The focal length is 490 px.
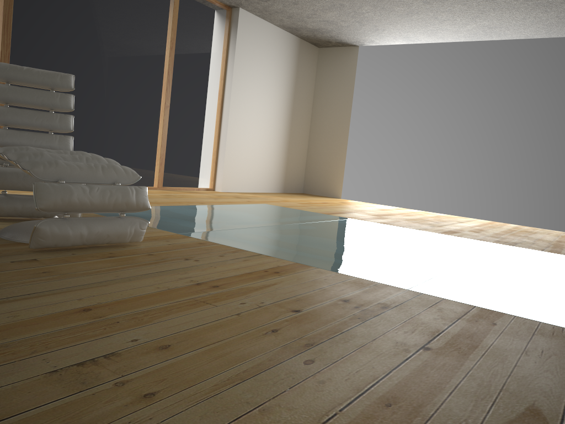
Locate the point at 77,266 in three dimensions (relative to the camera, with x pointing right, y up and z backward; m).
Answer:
(-0.81, -0.28, -1.94)

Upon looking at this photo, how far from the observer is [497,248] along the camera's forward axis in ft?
12.8

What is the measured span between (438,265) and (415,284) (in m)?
0.62

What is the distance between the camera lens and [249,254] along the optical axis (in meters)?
2.57

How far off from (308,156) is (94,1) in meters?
4.32

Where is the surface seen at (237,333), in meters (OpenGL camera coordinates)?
(-0.13, -0.39, -1.40)

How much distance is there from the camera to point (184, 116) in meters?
6.08

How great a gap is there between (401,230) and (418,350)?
3062 mm

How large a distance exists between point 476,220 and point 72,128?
16.9 feet

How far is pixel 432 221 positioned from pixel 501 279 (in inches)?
120

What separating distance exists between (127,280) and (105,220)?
0.60m

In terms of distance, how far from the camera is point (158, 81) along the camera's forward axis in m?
5.67

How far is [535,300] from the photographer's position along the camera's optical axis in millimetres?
2229

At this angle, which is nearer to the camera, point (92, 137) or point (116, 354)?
point (116, 354)

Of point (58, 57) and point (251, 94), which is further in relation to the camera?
point (251, 94)

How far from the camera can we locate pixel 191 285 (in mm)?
1847

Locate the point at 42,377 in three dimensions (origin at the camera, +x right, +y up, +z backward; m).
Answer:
(-0.50, -0.38, -1.02)

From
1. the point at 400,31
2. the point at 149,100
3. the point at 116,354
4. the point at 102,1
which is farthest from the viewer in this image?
the point at 400,31

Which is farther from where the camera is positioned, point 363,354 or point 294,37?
point 294,37

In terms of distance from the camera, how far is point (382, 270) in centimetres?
251

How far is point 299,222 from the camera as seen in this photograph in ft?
13.8

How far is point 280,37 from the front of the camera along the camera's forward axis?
7.25 metres

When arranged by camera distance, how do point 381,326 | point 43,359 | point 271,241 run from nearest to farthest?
point 43,359
point 381,326
point 271,241
